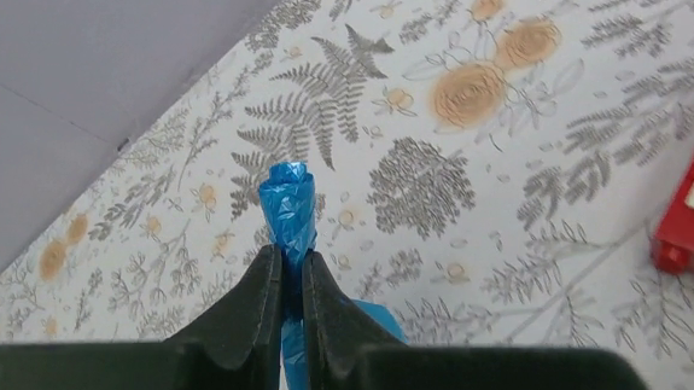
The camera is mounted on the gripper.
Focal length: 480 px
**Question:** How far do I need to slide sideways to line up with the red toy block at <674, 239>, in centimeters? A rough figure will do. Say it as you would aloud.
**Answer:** Fourteen centimetres to the right

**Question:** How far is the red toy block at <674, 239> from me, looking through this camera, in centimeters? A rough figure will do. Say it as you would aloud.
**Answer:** Seventeen centimetres

